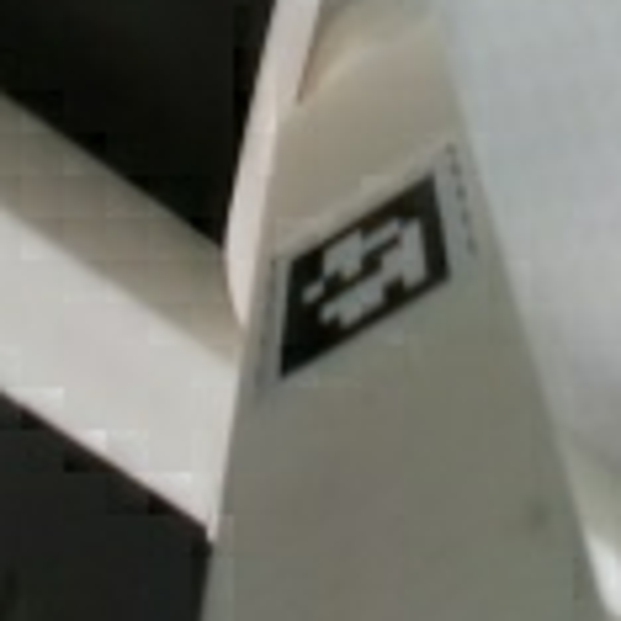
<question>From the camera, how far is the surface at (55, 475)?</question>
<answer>7.7 inches.</answer>
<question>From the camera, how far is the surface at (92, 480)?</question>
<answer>7.7 inches.</answer>
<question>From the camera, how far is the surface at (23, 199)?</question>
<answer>6.2 inches.</answer>
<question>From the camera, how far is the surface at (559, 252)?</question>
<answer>7.0 inches.</answer>
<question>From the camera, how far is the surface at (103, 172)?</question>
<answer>7.0 inches.</answer>
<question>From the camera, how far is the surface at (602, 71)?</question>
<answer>6.7 inches.</answer>
